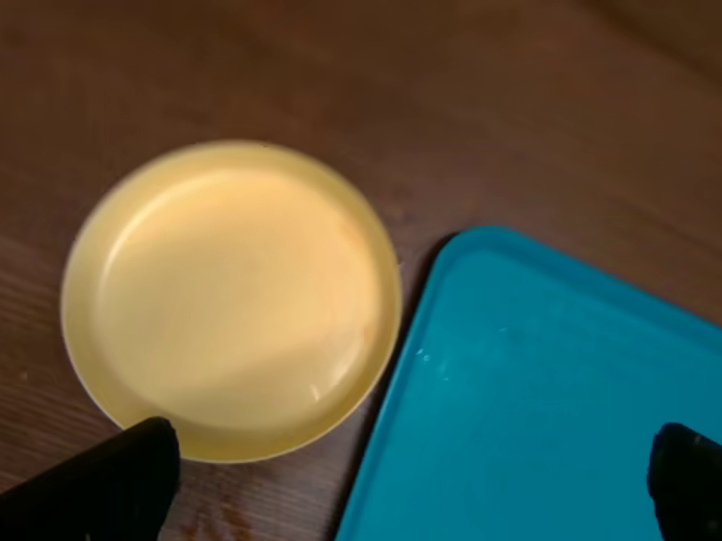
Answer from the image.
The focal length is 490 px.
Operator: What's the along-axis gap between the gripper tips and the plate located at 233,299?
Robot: Approximately 18.7 cm.
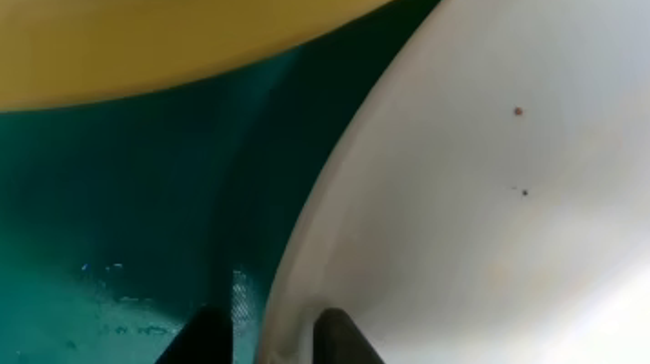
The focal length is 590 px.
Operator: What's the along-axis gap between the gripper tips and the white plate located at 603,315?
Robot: Approximately 0.7 cm.
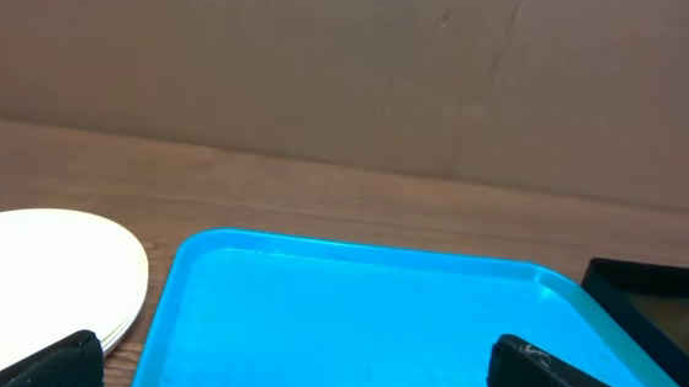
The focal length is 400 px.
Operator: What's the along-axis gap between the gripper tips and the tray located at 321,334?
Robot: Approximately 17.2 cm.
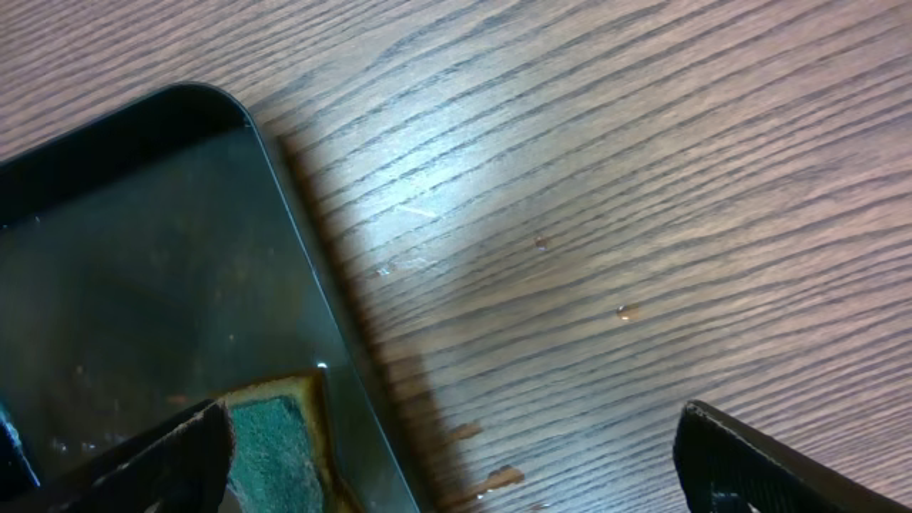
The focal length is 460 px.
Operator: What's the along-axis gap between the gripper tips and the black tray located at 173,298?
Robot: Approximately 10.6 cm.
